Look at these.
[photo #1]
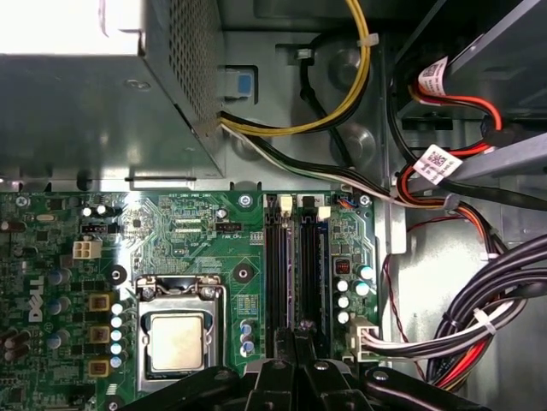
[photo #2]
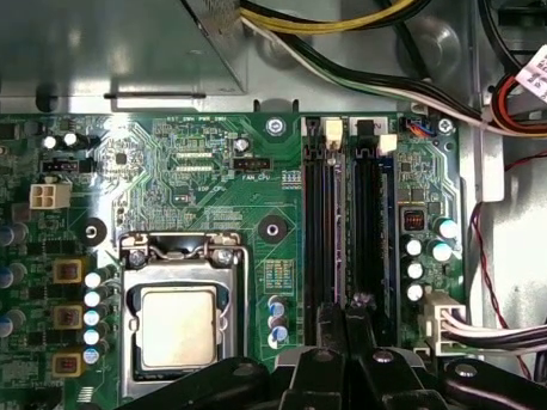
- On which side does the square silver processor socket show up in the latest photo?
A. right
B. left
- B. left
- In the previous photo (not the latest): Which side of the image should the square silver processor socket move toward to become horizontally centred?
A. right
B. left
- A. right
